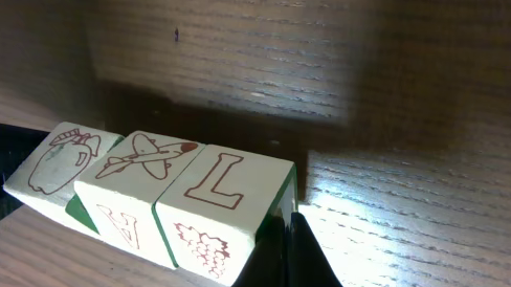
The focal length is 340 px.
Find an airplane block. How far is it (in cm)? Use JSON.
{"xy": [120, 186], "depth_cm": 9.6}
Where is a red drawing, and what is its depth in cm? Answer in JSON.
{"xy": [74, 146], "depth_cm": 12.3}
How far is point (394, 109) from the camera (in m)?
0.107
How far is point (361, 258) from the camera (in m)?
0.120
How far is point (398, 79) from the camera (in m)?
0.105
